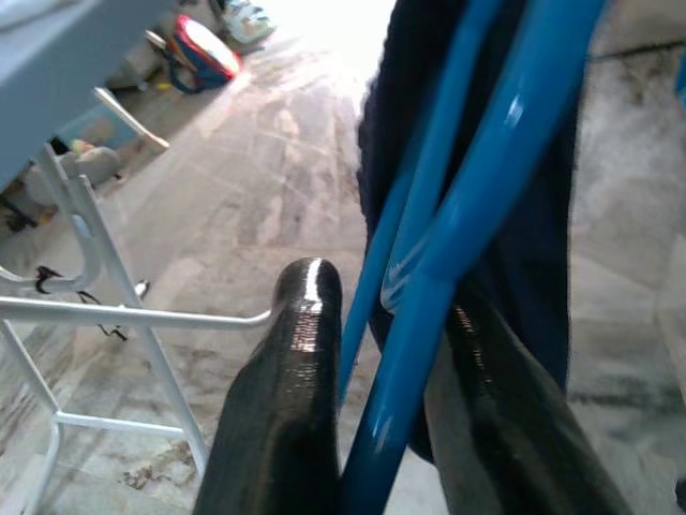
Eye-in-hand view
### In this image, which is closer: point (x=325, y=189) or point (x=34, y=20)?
Point (x=34, y=20).

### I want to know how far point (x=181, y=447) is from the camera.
90.3 centimetres.

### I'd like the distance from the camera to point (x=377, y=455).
6.5 centimetres.

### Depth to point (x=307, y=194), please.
128.8 centimetres.

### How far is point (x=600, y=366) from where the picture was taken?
78.4 centimetres.

